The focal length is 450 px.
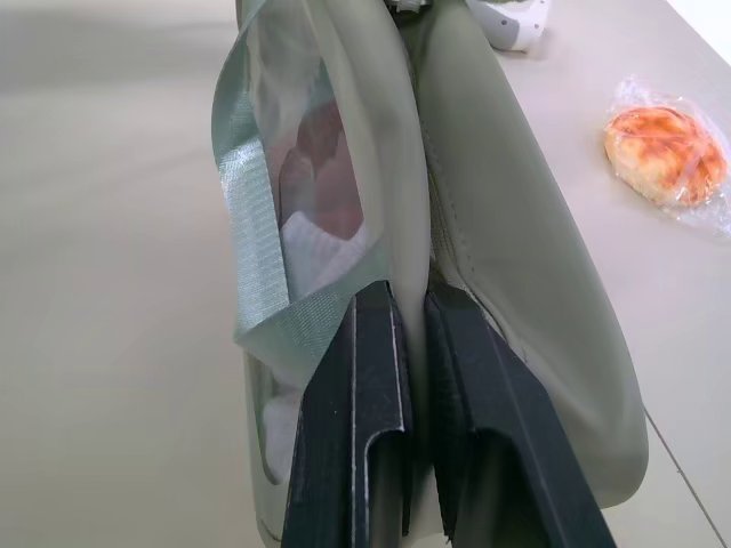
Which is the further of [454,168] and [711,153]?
[711,153]

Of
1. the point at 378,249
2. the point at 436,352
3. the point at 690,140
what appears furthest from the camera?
the point at 690,140

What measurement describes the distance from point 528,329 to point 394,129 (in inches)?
2.04

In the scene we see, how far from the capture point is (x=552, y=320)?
95mm

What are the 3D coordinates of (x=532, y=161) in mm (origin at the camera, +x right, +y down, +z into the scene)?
(42, -27, 108)

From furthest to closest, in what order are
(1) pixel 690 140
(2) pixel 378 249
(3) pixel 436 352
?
(1) pixel 690 140, (2) pixel 378 249, (3) pixel 436 352

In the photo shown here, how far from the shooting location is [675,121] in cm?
36.6

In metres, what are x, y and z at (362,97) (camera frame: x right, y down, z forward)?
(0.001, -0.041, 0.104)

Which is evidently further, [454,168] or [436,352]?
[454,168]

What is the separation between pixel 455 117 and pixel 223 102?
0.113 metres

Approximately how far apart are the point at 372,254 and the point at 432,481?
4.6 centimetres

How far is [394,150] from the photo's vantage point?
97 mm

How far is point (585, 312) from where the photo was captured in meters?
0.095

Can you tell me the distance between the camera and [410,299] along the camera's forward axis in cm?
8.2

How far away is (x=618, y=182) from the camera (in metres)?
0.366

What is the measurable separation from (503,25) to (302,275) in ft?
1.255

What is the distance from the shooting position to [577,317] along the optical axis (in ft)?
0.311

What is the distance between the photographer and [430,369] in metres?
0.073

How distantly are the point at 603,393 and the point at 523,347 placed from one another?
0.017m

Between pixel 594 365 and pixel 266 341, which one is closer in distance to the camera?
pixel 594 365

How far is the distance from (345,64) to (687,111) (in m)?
0.477

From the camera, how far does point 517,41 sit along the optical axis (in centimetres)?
41.9

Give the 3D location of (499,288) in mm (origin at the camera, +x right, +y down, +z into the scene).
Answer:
(31, 3, 100)
